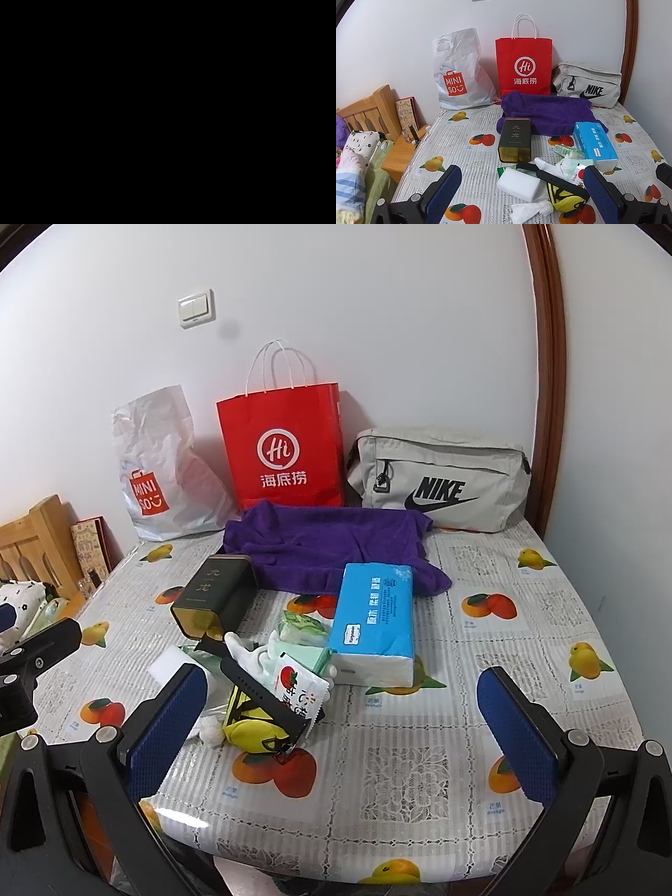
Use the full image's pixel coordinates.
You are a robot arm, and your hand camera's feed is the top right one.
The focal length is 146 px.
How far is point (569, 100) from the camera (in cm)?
60.6
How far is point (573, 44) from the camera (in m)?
0.62
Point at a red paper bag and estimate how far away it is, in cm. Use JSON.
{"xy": [524, 65], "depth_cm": 55.7}
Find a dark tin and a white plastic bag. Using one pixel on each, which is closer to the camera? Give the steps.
Dark tin: at (515, 142), depth: about 34.7 cm
White plastic bag: at (459, 71), depth: about 46.2 cm
Depths: 34.7 < 46.2
Answer: dark tin
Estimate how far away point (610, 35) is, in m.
0.58
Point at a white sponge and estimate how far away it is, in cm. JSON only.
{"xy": [518, 184], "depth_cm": 28.0}
